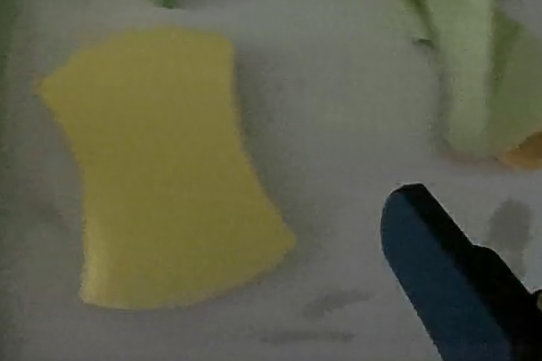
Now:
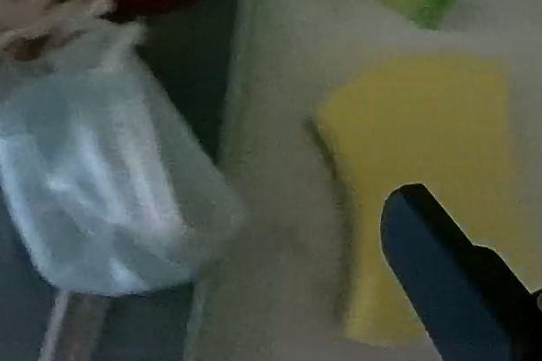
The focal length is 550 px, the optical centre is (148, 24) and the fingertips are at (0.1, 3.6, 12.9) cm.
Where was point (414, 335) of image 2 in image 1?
[153, 298]
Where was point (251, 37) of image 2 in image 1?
out of view
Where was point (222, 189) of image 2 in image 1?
out of view
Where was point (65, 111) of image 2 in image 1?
out of view
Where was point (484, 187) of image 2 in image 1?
[206, 154]
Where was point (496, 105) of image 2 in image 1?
[219, 75]
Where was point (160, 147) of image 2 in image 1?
out of view
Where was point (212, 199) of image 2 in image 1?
out of view
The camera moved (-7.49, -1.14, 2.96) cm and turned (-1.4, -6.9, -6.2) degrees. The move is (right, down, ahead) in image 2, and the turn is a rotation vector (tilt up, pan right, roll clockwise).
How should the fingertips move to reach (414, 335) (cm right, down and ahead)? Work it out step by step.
Same point in image 1: (153, 298)
Lens distortion: too large to triangulate
Depth by eye ~ 14.1 cm
Right of the camera ~ 8.6 cm
Down from the camera ~ 10.0 cm
From the fingertips = (right, down, depth) - fingertips = (8.6, 10.0, 14.1) - (0.1, 3.6, 12.9) = (8.5, 6.4, 1.2) cm
Between the fingers? no
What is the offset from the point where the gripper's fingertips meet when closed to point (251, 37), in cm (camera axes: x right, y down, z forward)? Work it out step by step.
Same point in image 1: out of view, so can't triangulate
Depth by eye ~ 20.8 cm
Right of the camera = (x - centre x) * depth / focal length = (251 - 148) * 20.8 / 550 = 3.9 cm
Down from the camera = (y - centre y) * depth / focal length = (37 - 24) * 20.8 / 550 = 0.5 cm
From the fingertips = (right, down, depth) - fingertips = (3.9, 0.5, 20.8) - (0.1, 3.6, 12.9) = (3.8, -3.1, 7.9) cm
Between the fingers? no
